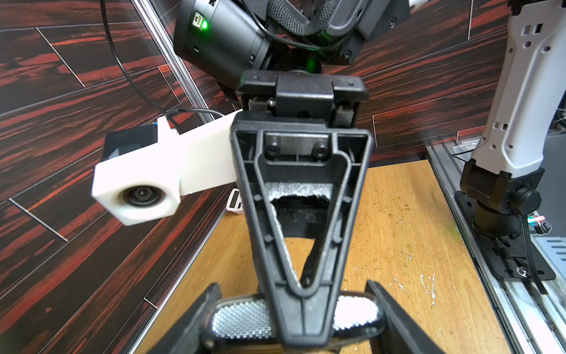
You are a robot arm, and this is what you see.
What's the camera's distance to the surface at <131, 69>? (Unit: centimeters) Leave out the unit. 54.8
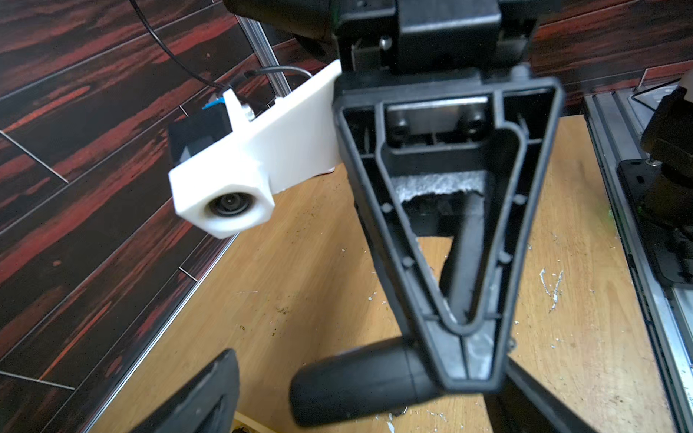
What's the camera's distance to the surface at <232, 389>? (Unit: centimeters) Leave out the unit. 9.7
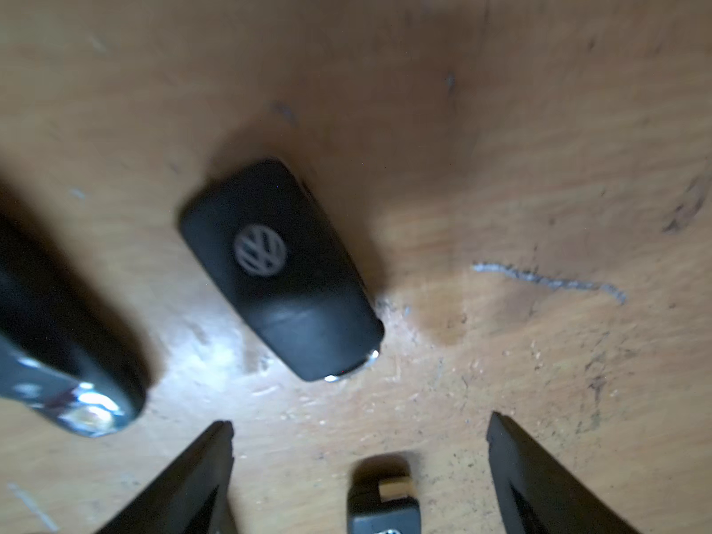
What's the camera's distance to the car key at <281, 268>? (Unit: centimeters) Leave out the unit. 7.6
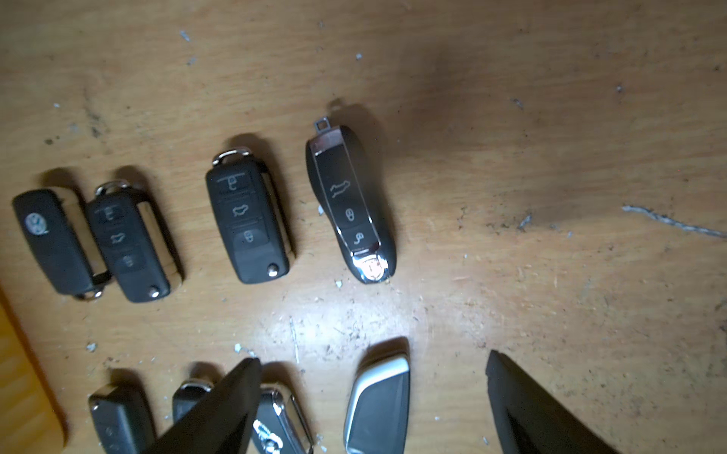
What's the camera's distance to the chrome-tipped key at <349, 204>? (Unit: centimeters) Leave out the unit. 12.2
